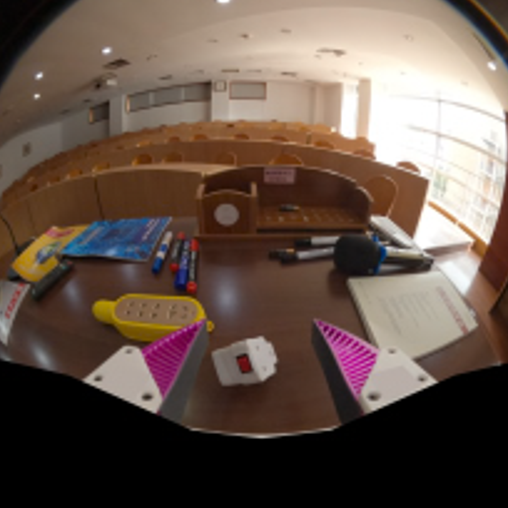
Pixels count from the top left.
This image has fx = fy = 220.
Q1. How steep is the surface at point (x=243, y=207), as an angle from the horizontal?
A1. 86 degrees.

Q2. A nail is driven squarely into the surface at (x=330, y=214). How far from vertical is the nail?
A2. 4 degrees.

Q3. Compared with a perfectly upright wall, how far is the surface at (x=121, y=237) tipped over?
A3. 88 degrees.

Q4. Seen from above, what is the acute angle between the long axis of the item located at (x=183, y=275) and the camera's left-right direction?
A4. 79 degrees.

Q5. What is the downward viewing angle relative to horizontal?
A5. 34 degrees.

